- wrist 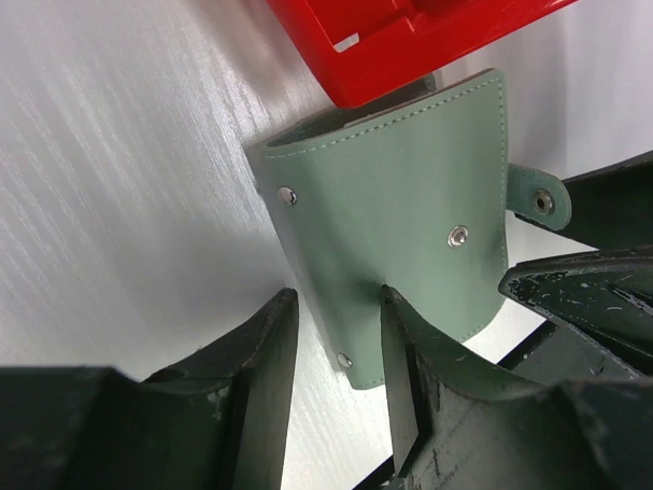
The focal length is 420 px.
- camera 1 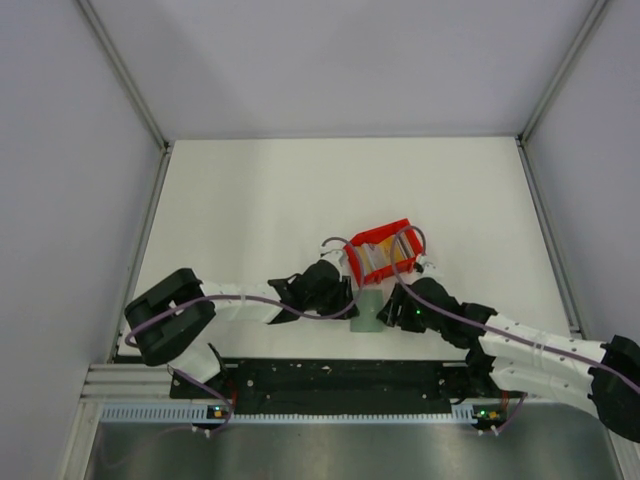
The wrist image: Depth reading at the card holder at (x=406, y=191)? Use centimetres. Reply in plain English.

Somewhere near 13.5 centimetres.

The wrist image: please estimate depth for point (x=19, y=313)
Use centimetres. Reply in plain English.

Its depth is about 11.1 centimetres.

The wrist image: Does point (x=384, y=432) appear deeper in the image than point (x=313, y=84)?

yes

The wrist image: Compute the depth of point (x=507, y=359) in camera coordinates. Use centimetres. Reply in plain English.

I'd say 24.2 centimetres.

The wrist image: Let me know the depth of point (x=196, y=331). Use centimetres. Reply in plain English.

I'd estimate 13.8 centimetres.

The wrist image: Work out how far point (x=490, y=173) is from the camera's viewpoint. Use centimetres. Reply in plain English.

About 14.7 centimetres.

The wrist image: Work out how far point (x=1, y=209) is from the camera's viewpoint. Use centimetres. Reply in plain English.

It's about 10.3 centimetres away.

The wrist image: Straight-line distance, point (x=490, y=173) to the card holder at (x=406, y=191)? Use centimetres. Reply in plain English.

3.5 centimetres

